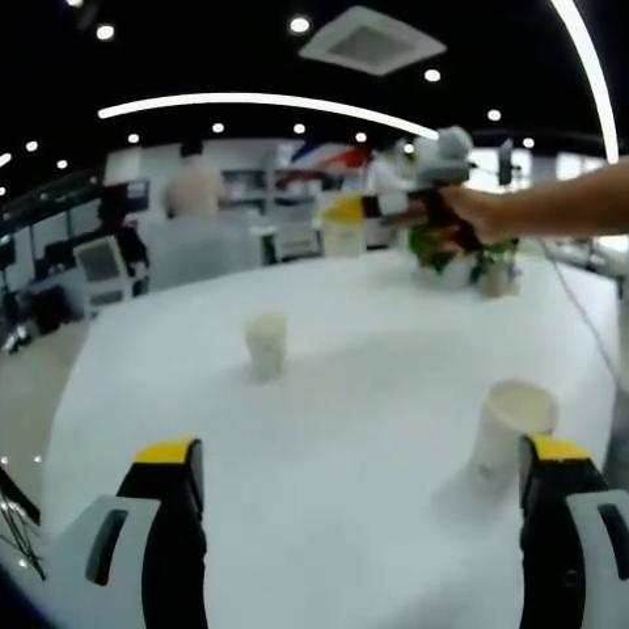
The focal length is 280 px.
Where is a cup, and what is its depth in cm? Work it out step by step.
Location: (265, 330)
Endpoints: (248, 347), (285, 347)
Size in pixels = 285 - 248 = 37 px
Actual size ≈ 5.5 cm
Depth = focal length * actual size / size in pixels = 280 * 5.5 / 37 = 41.6 cm
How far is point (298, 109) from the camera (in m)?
4.392
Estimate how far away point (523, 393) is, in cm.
20.9
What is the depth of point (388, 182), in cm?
155.1
